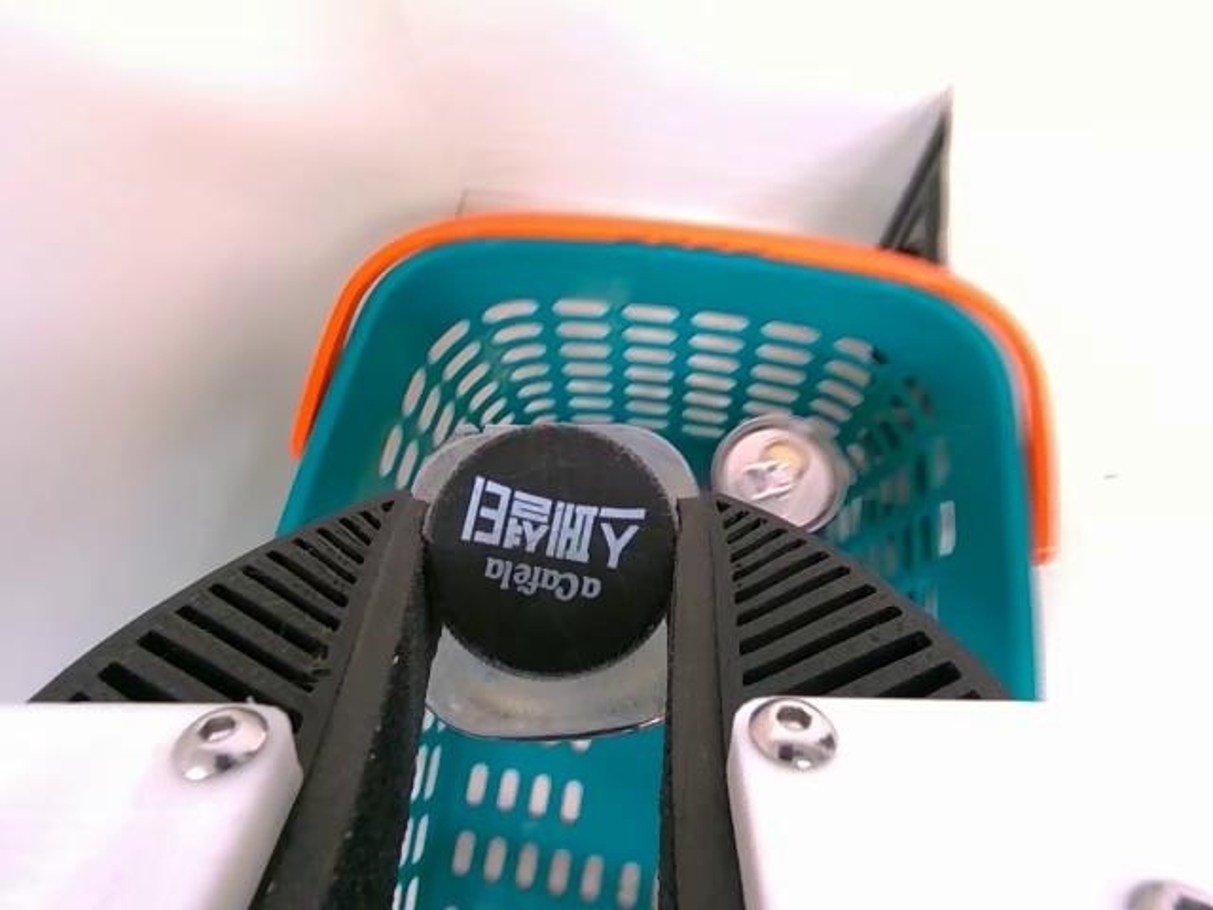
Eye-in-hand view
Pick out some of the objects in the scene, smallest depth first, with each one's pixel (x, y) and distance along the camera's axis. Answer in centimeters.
silver can: [791, 469], 31.4 cm
teal plastic basket: [677, 340], 38.1 cm

